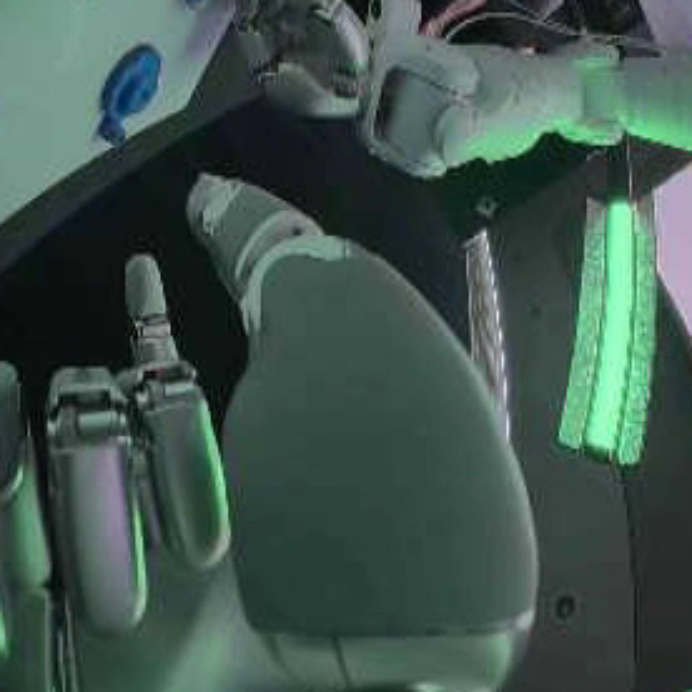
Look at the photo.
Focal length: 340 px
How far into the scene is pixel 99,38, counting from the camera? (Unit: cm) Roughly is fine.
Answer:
approximately 14 centimetres
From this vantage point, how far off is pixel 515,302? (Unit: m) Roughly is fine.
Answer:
approximately 2.19 metres
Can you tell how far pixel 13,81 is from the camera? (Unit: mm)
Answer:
approximately 94 millimetres
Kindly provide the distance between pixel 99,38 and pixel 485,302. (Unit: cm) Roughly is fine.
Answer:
approximately 245 centimetres
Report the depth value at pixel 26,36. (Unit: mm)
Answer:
approximately 83 millimetres
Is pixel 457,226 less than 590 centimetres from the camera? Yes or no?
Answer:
yes
